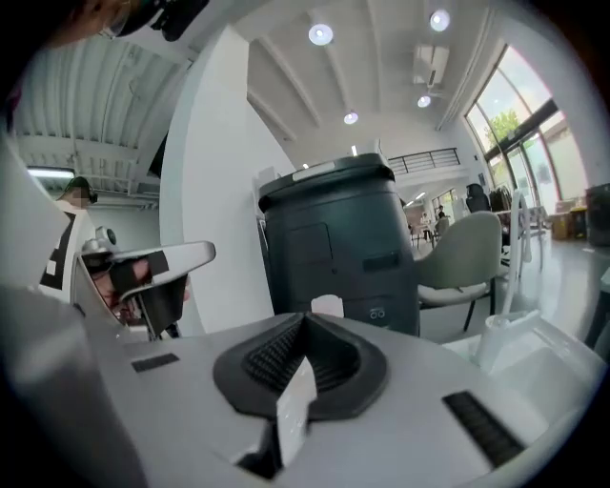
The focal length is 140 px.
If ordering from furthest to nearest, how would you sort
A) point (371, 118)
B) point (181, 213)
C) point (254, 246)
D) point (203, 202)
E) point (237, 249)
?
point (371, 118) → point (254, 246) → point (237, 249) → point (203, 202) → point (181, 213)

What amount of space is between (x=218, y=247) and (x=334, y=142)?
19.825 feet

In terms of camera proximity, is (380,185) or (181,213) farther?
(380,185)

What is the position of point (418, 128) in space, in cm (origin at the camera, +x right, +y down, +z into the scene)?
(407.5, -407.7, 349.2)

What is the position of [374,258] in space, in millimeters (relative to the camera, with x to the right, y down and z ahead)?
(202, 48, 392)

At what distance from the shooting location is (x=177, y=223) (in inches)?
9.60

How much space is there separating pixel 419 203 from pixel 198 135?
729.5 cm

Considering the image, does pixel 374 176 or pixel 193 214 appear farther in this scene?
pixel 374 176

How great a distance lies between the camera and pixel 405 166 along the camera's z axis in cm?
415.2

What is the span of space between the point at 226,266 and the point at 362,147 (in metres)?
6.003

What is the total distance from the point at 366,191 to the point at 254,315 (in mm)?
487

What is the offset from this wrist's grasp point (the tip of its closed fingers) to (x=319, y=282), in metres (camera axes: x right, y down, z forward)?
(0.054, 0.074, 0.332)

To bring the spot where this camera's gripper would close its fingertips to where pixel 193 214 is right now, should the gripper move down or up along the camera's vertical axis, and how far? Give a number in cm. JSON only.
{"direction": "up", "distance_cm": 11.3}

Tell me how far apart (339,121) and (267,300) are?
631.9 cm

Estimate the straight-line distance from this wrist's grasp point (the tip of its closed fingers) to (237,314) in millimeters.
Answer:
303

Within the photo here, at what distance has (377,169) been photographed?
369 mm

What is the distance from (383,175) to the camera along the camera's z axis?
1.271 feet

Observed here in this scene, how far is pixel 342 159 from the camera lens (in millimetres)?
348

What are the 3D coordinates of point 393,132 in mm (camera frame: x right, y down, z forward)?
(3173, -3926, 3934)

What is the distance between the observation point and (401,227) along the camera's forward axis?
388mm

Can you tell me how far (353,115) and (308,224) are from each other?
5.372 meters

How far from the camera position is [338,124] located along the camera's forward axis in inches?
175.07

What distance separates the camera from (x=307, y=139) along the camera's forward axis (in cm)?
503.2

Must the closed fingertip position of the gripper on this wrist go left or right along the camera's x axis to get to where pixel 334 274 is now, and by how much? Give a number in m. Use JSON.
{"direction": "right", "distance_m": 0.096}

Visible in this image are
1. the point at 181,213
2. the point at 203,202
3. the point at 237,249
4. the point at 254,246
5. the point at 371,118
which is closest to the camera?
the point at 181,213

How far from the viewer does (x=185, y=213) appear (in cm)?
24.7

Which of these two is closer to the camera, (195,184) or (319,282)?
(195,184)
